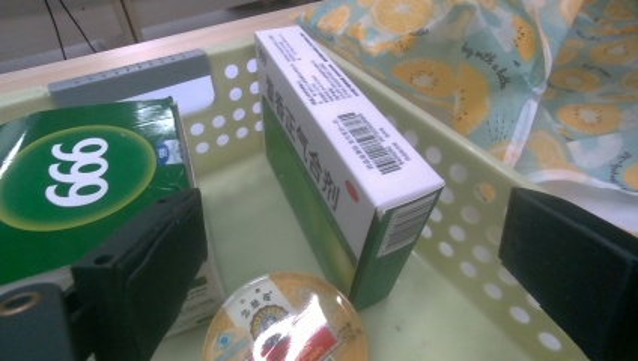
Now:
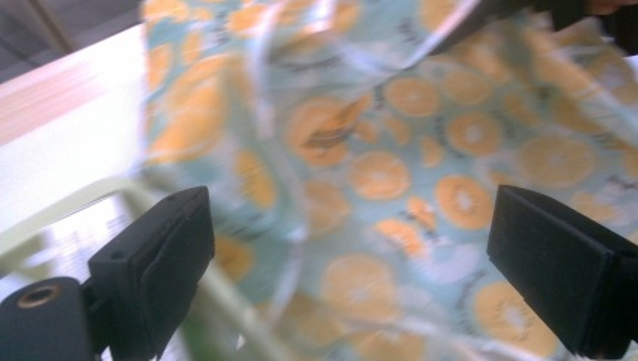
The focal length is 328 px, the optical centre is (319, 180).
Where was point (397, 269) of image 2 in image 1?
hidden
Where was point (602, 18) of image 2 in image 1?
out of view
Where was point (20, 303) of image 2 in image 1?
on the gripper
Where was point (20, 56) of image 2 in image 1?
hidden
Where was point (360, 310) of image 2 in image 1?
hidden
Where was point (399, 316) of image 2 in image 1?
hidden
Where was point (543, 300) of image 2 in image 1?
on the gripper
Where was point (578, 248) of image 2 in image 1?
on the gripper
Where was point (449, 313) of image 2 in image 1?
hidden
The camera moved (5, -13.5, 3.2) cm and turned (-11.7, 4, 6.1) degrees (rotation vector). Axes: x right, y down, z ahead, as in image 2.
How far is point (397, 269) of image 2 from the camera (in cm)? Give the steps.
Match in image 1: hidden, so can't triangulate
Depth by eye ≈ 22.6 cm
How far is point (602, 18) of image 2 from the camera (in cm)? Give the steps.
Match in image 1: out of view, so can't triangulate
Depth by eye ≈ 19.8 cm
